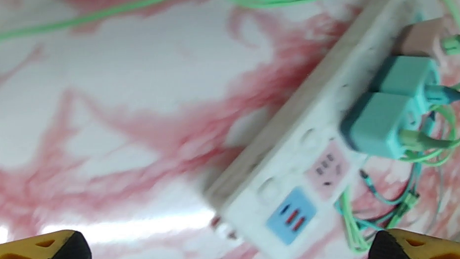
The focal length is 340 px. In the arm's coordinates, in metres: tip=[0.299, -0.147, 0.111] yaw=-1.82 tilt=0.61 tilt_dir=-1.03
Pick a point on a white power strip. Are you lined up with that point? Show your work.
White power strip: pixel (275, 194)
Where the gripper would land if lowered straight down: (127, 158)
Offset right in the picture ≈ 0.084 m
Offset up in the picture ≈ -0.026 m
Picture right, in the arm's axes = (cos(yaw), sin(yaw)) = (cos(-1.82), sin(-1.82)) = (-0.247, -0.969)
Picture up, in the arm's axes = (-sin(yaw), cos(yaw)) = (0.969, -0.247)
Move = offset right × picture right + offset up × picture up = 0.084 × (-0.247, -0.969) + (-0.026) × (0.969, -0.247) = (-0.046, -0.075) m
Target = tip + move = (0.299, -0.147) + (-0.046, -0.075) = (0.253, -0.222) m
Distance to move = √((-0.046)² + (-0.075)²) = 0.088 m
Lined up (within 0.02 m)? 0.088 ≥ 0.02, so no
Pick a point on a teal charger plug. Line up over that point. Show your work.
Teal charger plug: pixel (405, 75)
Where the gripper would land if lowered straight down: (127, 158)
Offset right in the picture ≈ 0.178 m
Offset up in the picture ≈ 0.050 m
Picture right, in the arm's axes = (cos(yaw), sin(yaw)) = (cos(-1.82), sin(-1.82)) = (-0.247, -0.969)
Picture up, in the arm's axes = (-sin(yaw), cos(yaw)) = (0.969, -0.247)
Move = offset right × picture right + offset up × picture up = 0.178 × (-0.247, -0.969) + 0.050 × (0.969, -0.247) = (0.004, -0.185) m
Target = tip + move = (0.299, -0.147) + (0.004, -0.185) = (0.303, -0.332) m
Distance to move = √(0.004² + (-0.185)²) = 0.185 m
Lined up already (within 0.02 m)? 0.185 ≥ 0.02, so no
